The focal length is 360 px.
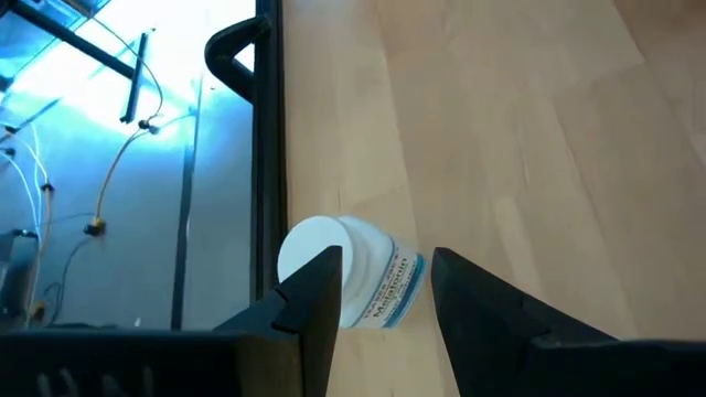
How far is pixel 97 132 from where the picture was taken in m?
2.396

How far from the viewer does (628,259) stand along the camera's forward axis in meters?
0.163

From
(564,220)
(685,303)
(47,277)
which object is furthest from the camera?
(47,277)

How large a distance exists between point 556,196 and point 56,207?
3019 mm

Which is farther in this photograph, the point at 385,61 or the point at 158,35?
the point at 158,35

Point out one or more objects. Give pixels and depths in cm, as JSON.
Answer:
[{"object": "tipped white bottle", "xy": [353, 281], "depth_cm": 14.7}]

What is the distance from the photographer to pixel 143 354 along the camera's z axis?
0.036 m

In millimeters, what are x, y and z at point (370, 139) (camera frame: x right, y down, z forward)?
(10, -45, 254)

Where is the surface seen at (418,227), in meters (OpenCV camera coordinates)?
(0.038, 0.015, 0.217)

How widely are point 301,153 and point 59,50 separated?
4066mm

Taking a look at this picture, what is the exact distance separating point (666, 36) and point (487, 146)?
103mm

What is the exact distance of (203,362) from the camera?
36 mm

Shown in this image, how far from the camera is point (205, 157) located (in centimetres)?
173.8

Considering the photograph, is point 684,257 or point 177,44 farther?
point 177,44

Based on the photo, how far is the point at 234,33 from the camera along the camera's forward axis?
32.4 cm

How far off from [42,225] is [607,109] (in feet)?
10.296

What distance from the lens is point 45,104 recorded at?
2990 millimetres

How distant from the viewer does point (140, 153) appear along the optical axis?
204.7 centimetres
